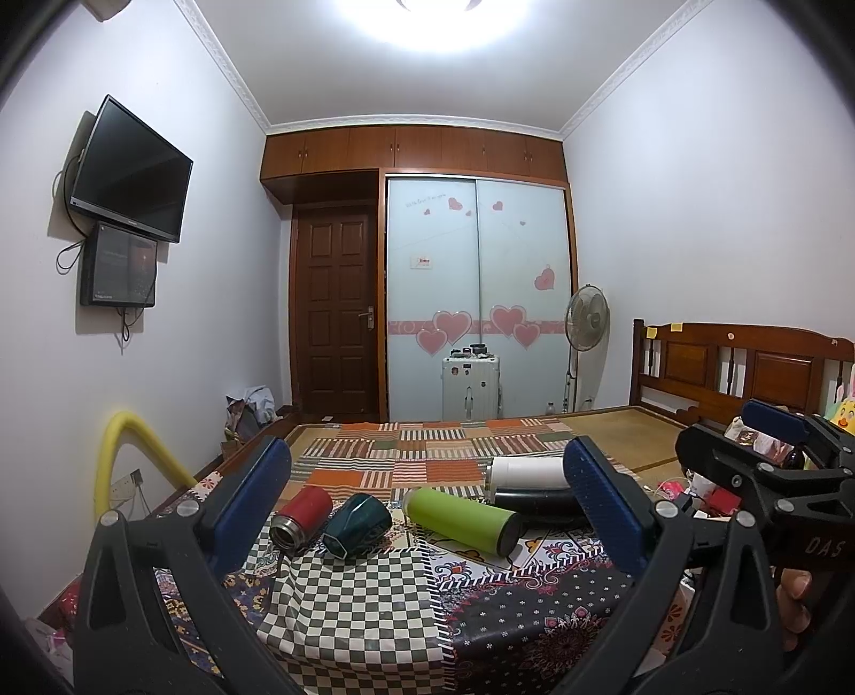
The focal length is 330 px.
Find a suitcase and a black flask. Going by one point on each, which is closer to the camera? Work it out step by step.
Suitcase: pixel (471, 388), depth ≈ 204.2 cm
Black flask: pixel (537, 503), depth ≈ 41.2 cm
Compare the depths: 41.2 < 204.2
Closer to the camera: black flask
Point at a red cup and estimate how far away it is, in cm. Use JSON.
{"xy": [302, 516], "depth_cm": 38.8}
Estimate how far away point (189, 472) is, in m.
1.28
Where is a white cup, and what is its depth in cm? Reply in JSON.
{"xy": [527, 473], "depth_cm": 47.6}
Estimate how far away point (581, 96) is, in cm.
169.8
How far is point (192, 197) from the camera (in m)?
1.31
